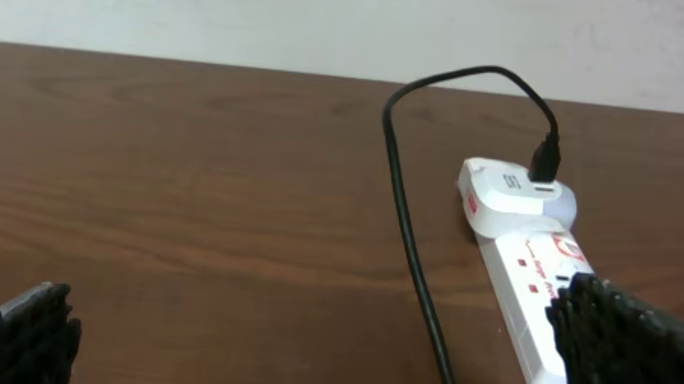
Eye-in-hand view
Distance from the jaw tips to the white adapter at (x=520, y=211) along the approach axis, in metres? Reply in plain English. 0.208 m along the approach axis.
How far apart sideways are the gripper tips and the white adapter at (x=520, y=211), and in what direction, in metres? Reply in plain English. Probably 0.144 m right.
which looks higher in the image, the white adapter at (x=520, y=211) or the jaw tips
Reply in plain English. The white adapter at (x=520, y=211) is higher in the image.
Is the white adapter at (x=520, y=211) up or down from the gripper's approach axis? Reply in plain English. Move the gripper down.
